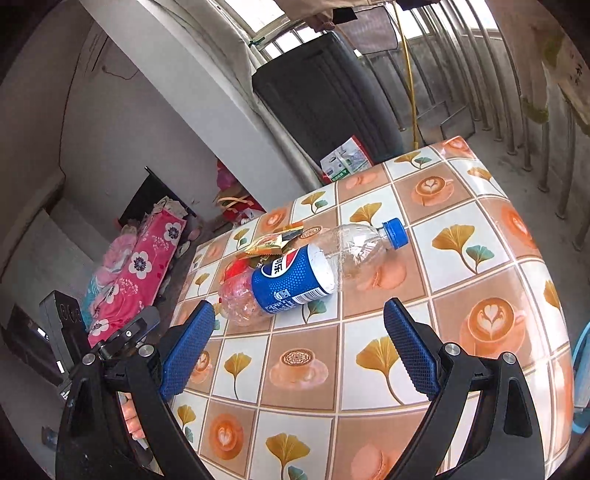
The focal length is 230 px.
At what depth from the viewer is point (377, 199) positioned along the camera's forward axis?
1.024 feet

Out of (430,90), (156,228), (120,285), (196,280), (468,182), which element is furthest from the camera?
(156,228)

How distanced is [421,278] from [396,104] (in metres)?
1.455

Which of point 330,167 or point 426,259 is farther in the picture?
point 330,167

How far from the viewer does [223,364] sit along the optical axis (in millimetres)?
273

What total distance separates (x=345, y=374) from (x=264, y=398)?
0.099 meters

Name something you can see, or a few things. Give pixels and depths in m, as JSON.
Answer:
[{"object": "table", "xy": [455, 314], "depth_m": 0.156}, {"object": "pink floral bed", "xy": [136, 269], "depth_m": 1.614}, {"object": "bottle", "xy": [295, 273], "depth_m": 0.224}, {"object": "wrappers", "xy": [265, 247], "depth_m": 0.309}]

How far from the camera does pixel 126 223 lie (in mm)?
2667

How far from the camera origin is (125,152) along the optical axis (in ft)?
5.751

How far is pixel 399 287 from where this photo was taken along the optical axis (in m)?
0.210

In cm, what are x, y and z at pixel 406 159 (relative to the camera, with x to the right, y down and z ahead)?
(17.5, -13.8, 32.8)

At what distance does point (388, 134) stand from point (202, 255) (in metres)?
0.890

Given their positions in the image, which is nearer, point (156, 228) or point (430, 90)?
point (430, 90)

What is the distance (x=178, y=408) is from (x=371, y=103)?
43.88 inches

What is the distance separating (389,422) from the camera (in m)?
0.129

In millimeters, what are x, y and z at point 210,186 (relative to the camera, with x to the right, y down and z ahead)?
(-854, -533, 1962)

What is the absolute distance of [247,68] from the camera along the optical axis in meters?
0.754

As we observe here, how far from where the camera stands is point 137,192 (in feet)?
7.141
